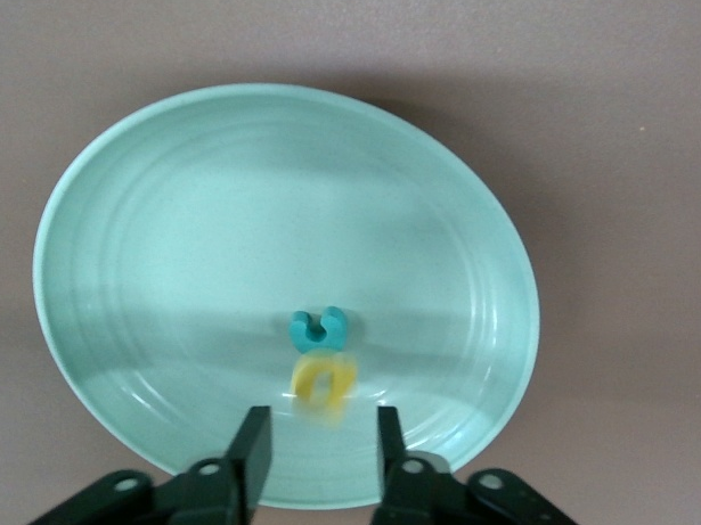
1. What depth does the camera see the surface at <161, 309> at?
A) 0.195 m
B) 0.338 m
A
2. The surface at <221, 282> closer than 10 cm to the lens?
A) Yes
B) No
B
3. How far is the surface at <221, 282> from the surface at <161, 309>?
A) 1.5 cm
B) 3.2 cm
B
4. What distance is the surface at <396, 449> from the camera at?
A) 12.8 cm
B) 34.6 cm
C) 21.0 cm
A
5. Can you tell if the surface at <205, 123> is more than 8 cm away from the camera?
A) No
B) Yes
B
